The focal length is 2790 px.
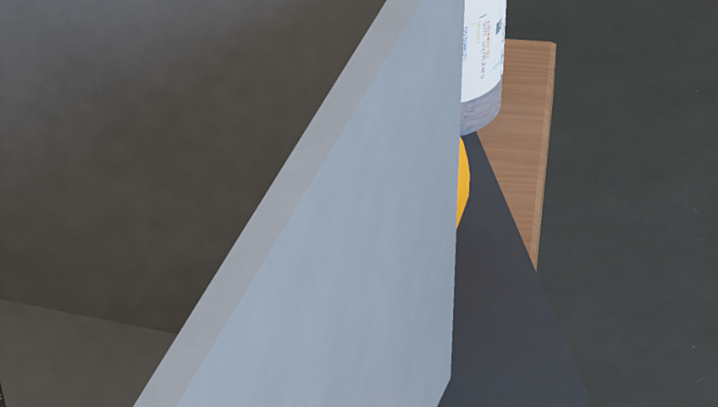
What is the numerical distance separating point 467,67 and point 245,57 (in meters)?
0.183

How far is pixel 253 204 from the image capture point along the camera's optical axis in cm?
90.5

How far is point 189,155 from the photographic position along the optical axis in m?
0.902

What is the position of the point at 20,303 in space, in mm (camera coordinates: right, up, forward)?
(-116, -34, 957)

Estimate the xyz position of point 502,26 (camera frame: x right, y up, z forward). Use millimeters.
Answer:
(54, 66, 1050)

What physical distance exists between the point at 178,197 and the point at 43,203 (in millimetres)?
50

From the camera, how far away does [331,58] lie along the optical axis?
866 mm

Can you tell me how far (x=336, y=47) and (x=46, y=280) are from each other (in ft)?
0.494

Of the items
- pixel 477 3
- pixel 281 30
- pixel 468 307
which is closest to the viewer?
pixel 281 30

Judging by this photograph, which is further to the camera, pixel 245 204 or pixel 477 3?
pixel 477 3

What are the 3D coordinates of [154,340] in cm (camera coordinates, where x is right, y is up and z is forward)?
(-6.9, -4.6, 94.0)

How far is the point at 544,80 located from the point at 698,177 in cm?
139.0

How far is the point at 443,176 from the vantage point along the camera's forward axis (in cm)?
86.5

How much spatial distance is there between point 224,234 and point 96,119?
0.056 metres

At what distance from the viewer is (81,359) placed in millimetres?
931

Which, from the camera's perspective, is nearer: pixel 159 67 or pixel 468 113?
pixel 159 67

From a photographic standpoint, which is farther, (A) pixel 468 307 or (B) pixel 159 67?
(A) pixel 468 307

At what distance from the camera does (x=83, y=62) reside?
35.24 inches

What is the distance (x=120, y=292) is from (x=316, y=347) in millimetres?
204

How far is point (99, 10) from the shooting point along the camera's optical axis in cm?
88.3

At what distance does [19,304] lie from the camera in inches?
37.65

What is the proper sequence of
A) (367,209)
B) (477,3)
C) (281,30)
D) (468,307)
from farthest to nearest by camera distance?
1. (477,3)
2. (468,307)
3. (281,30)
4. (367,209)

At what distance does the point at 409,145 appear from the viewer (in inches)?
32.03
